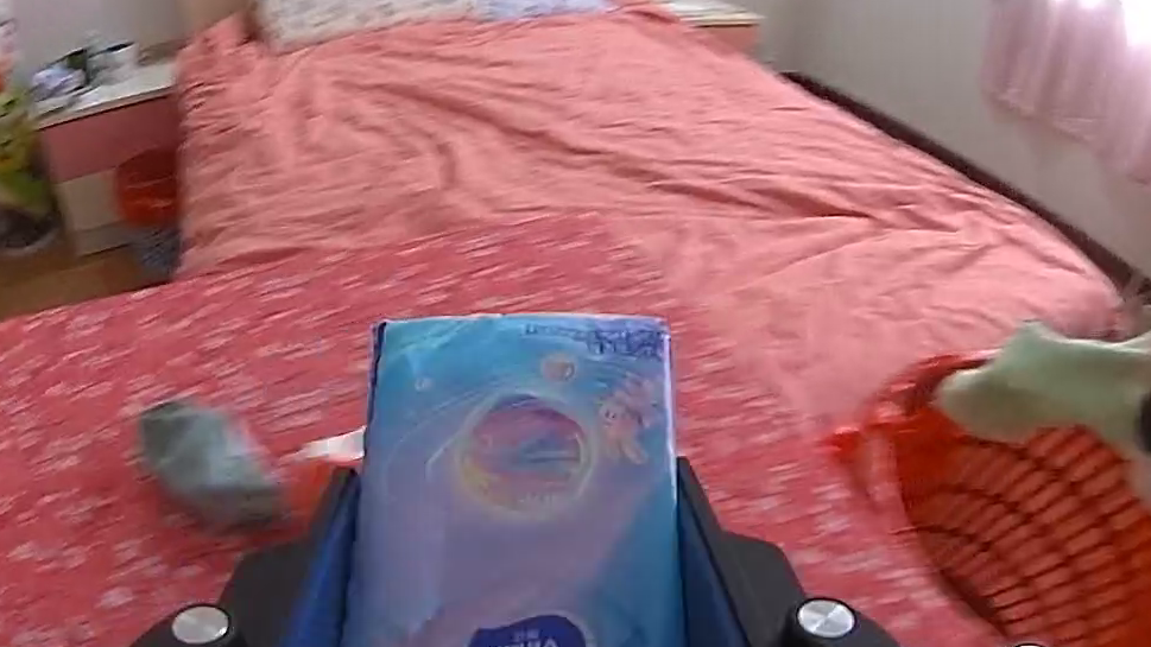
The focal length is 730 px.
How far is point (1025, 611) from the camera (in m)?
0.452
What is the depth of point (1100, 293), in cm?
95.2
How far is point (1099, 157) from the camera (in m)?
1.745
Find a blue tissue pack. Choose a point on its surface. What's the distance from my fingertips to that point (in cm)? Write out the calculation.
Where the fingertips would meet: at (512, 501), depth ~ 13.1 cm
Blue tissue pack: at (516, 592), depth ~ 9.7 cm
Ahead = object depth - fingertip depth = 9.7 - 13.1 = -3.4 cm
Right of the fingertips ~ 0.1 cm
Down from the fingertips ~ 0.4 cm
Straight-line distance = sqrt(ahead**2 + right**2 + down**2) = sqrt((-3.4)**2 + 0.1**2 + 0.4**2) = 3.4 cm
